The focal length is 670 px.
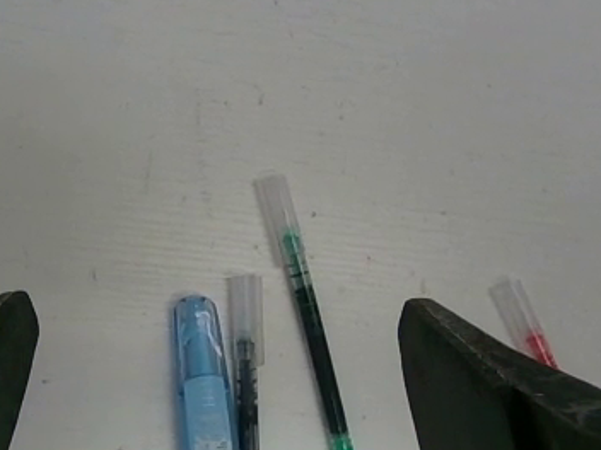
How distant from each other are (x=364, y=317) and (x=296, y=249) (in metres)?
0.050

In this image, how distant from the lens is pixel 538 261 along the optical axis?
0.375 m

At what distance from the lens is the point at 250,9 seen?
13.52 inches

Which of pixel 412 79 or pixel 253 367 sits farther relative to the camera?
pixel 412 79

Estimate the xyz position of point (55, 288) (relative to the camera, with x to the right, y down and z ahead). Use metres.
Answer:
(-0.112, 0.029, 0.297)

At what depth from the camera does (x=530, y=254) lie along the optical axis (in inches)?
14.74

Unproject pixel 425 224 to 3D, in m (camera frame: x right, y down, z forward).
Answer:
(0.065, 0.000, 0.358)

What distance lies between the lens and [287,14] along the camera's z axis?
0.349m

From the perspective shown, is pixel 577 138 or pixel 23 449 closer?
pixel 23 449

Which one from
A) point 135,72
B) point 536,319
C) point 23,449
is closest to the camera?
point 23,449

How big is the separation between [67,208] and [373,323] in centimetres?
16.0

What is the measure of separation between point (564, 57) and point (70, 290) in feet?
0.988

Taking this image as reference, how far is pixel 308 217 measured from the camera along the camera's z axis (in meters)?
0.339

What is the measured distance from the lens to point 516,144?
0.381 m

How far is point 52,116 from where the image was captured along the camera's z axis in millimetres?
306

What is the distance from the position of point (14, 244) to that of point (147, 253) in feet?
0.199

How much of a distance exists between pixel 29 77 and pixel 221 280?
0.433ft

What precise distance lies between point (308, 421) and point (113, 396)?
0.094m

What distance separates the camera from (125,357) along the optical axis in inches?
11.93

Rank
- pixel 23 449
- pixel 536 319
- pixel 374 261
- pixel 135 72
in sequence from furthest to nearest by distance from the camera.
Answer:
1. pixel 536 319
2. pixel 374 261
3. pixel 135 72
4. pixel 23 449

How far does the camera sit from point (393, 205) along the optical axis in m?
0.353

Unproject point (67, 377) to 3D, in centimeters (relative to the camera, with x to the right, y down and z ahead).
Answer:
(-10.5, 6.9, 29.4)

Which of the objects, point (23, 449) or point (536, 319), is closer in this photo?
point (23, 449)
